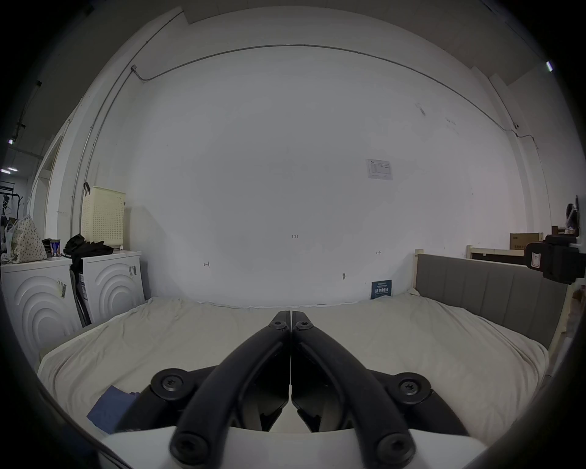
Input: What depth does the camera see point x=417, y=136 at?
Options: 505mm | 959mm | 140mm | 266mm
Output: 959mm
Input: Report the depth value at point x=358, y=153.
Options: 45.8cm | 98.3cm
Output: 98.3cm
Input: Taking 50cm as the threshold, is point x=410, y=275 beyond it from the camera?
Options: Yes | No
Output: Yes
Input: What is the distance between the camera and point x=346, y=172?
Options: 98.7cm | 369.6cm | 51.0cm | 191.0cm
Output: 98.7cm
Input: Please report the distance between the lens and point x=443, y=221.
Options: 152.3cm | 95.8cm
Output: 95.8cm
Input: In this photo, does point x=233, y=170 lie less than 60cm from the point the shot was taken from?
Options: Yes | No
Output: No
